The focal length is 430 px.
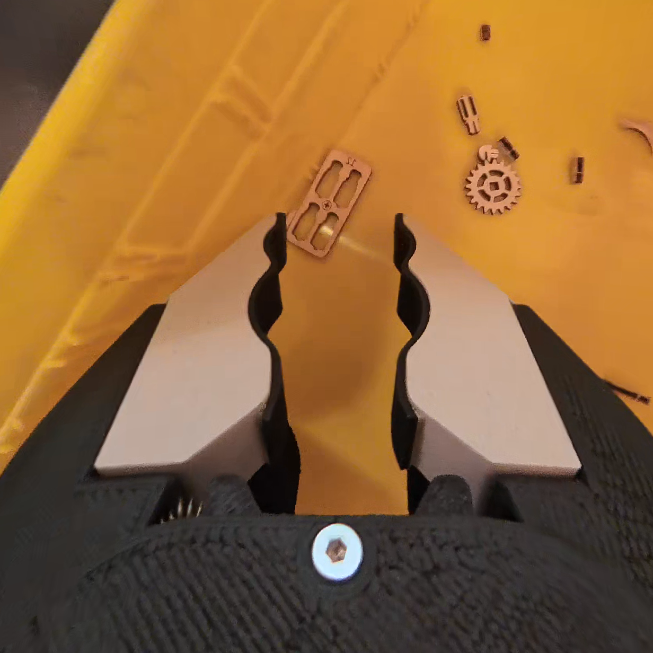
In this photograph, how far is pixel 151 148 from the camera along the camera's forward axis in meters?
0.084

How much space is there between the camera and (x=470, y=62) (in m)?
0.142

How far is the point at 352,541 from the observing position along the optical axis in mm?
57

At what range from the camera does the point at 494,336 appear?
86 mm

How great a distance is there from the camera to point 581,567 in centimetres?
5.3

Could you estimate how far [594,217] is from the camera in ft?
0.471

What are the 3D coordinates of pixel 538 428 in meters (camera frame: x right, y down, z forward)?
(0.034, 0.015, 0.071)

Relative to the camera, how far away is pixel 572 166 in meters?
0.142

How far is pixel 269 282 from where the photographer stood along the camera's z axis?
10.3 centimetres

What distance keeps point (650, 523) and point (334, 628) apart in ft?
0.141

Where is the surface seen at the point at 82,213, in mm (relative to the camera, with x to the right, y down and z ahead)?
(-47, -23, 81)

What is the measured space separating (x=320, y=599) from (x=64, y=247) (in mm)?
74

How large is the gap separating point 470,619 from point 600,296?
0.439 feet

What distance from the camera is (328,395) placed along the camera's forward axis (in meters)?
0.171

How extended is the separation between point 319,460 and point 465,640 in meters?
0.129

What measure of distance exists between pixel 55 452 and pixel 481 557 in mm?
62

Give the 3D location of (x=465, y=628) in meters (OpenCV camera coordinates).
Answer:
(0.015, 0.030, 0.050)
